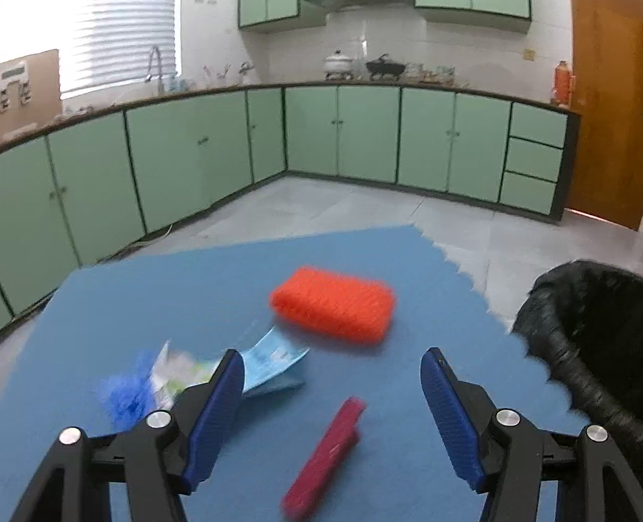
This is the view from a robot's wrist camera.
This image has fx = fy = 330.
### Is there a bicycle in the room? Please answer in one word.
No

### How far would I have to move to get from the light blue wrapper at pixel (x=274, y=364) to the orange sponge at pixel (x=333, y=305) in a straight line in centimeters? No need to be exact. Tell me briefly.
Just about 7 cm.

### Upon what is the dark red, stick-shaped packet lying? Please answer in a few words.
On the blue mat

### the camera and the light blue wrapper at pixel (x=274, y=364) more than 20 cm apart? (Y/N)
Y.

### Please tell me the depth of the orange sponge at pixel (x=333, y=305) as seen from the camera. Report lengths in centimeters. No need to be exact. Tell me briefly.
It's roughly 28 cm from the lens.

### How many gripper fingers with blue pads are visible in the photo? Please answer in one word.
Two

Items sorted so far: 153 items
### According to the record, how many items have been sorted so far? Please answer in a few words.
153 items

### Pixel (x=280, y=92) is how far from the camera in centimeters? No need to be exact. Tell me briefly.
Around 225 cm.

